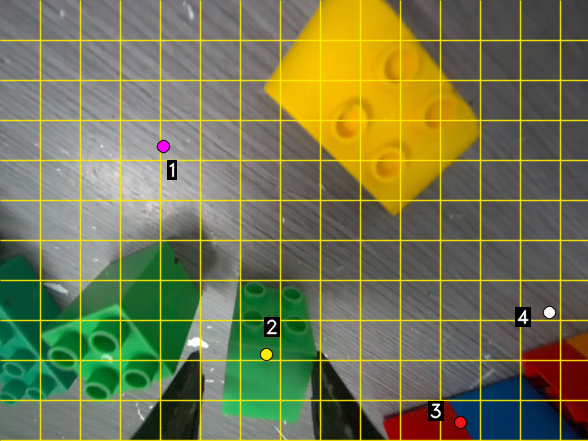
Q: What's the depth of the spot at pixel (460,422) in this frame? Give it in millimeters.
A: The spot at pixel (460,422) sits 137 mm from the camera.
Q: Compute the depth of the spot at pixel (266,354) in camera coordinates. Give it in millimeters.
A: In this image, the depth of the spot at pixel (266,354) is roughly 86 mm.
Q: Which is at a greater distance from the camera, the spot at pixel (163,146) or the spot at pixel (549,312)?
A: Of the spot at pixel (163,146) and the spot at pixel (549,312), the one sitting further away is the spot at pixel (549,312).
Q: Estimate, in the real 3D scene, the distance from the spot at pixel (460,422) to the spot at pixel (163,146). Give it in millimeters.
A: As the crow flies, the spot at pixel (460,422) to the spot at pixel (163,146) is 187 mm.
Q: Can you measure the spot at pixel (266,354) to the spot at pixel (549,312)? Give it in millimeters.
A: The spot at pixel (549,312) lies at a distance from the spot at pixel (266,354) of about 132 mm.
